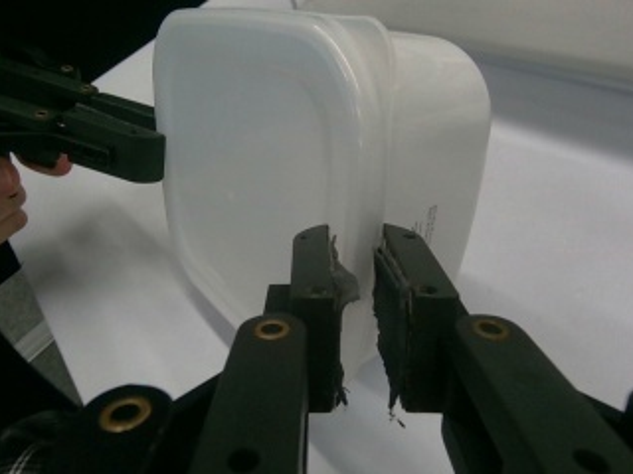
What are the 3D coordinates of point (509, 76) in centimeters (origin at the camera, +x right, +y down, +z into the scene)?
(11.6, -9.7, 25.6)

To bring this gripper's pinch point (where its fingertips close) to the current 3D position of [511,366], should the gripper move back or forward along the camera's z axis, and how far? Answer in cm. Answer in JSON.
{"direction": "back", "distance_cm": 5.1}

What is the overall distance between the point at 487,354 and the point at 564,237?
0.148 metres

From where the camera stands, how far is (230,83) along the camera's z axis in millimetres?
133

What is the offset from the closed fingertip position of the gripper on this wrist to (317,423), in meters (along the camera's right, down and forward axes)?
(-0.009, 0.069, 0.060)

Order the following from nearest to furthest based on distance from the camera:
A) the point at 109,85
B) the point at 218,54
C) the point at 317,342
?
the point at 317,342 < the point at 218,54 < the point at 109,85

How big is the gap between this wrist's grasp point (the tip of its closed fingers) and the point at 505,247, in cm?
11.0

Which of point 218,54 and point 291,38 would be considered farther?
point 218,54

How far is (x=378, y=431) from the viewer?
16.4 cm

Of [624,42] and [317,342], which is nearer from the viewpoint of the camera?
[317,342]

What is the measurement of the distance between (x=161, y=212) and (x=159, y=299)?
7.0 cm

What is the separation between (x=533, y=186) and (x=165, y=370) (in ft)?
0.657

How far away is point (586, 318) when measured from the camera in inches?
6.44

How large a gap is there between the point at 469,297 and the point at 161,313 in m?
0.159

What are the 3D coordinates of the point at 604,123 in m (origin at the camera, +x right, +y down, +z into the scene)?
(0.144, -0.057, 0.214)

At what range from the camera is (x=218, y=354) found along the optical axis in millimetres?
207

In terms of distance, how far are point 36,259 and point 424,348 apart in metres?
0.307

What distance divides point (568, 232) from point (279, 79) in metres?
0.149

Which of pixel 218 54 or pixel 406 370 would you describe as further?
pixel 218 54

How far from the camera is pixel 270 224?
14.5 centimetres

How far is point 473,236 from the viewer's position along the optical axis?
0.658 ft

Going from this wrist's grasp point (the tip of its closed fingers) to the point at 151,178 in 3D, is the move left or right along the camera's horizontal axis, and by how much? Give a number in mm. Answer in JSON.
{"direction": "left", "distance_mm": 81}

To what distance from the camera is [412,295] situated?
0.248ft

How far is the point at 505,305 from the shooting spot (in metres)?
0.177

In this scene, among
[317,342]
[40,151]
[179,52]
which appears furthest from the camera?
[40,151]

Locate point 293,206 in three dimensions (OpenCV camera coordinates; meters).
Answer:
(-0.006, -0.009, 0.124)

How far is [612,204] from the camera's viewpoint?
18.7 cm
